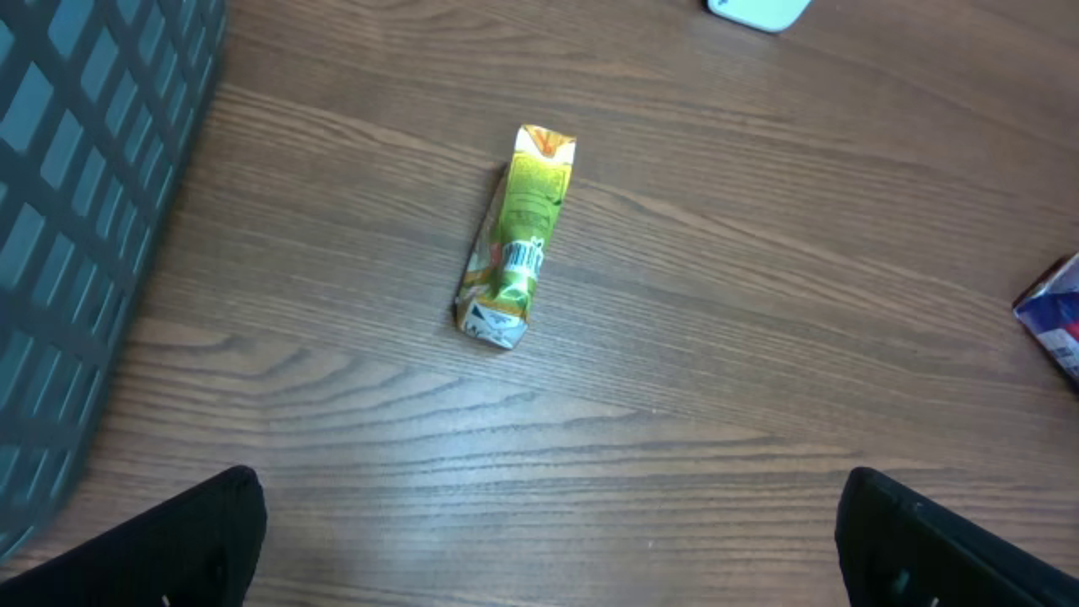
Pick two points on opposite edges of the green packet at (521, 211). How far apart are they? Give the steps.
Real span ≈ 13.7 cm
Endpoints: (483, 339), (546, 131)
Span in pixels = √((546 - 483)² + (339 - 131)²) = 217 px
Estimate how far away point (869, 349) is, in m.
0.433
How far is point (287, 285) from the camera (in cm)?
32.7
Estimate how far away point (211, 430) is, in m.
0.294
